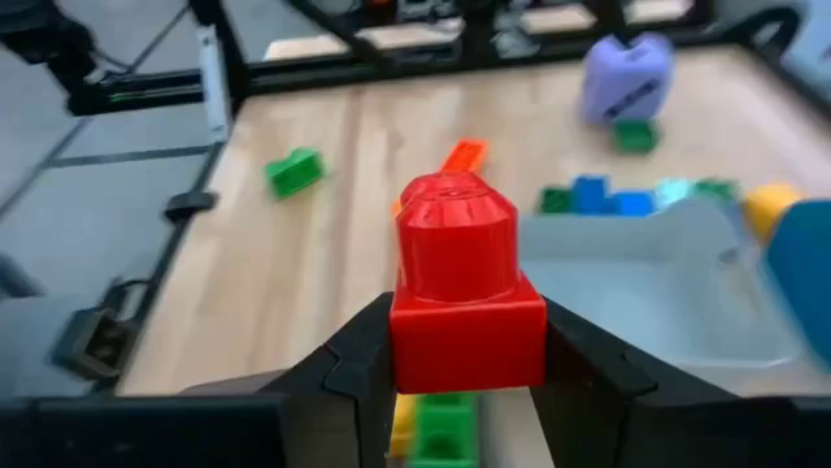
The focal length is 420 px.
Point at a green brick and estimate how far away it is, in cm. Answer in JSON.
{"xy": [292, 173], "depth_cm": 47.4}
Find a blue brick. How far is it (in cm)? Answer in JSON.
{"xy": [590, 183], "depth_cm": 40.8}
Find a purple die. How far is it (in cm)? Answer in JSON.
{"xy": [627, 72], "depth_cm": 45.2}
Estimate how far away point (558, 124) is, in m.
0.523
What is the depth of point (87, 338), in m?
0.326
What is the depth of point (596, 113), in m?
0.497
